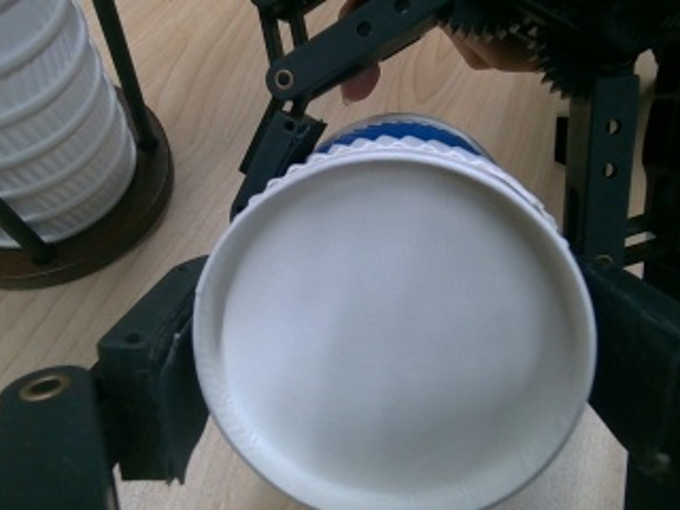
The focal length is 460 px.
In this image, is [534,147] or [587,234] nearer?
[587,234]

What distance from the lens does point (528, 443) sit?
7.0 cm

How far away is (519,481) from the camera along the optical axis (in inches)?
2.71

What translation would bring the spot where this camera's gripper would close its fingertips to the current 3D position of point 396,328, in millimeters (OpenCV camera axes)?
(-2, 4, -43)

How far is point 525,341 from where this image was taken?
0.228 feet

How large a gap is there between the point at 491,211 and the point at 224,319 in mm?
43

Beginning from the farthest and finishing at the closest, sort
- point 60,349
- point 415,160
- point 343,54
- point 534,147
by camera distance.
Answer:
point 534,147 > point 60,349 > point 343,54 > point 415,160

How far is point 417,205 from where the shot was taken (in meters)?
0.066

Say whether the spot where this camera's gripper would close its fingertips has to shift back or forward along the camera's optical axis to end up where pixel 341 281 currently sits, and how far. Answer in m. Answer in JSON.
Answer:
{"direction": "back", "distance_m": 0.044}

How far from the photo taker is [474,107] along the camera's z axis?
0.855ft

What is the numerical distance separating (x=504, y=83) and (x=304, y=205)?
0.820 ft

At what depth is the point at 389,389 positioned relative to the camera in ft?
0.236

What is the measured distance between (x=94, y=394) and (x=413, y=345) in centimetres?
4.5

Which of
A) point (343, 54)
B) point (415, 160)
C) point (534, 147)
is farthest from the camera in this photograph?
point (534, 147)

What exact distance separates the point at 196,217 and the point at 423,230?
0.159m

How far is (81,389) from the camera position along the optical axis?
61mm

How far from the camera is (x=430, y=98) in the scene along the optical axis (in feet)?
0.853

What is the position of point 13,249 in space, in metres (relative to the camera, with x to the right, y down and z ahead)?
(-0.125, -0.002, 0.177)

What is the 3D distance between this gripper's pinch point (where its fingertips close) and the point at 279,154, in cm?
4.3

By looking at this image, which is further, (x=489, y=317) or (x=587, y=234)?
(x=587, y=234)

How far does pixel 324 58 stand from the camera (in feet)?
0.358

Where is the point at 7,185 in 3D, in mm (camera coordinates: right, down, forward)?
(-107, -22, 147)

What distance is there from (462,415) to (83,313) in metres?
0.161

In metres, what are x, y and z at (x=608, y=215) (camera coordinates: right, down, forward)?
(0.065, -0.009, 0.110)

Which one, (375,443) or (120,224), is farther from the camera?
(120,224)

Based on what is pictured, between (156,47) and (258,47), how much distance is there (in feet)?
0.182

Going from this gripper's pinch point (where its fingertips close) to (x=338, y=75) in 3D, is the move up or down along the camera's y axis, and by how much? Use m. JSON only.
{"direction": "up", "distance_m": 0.051}
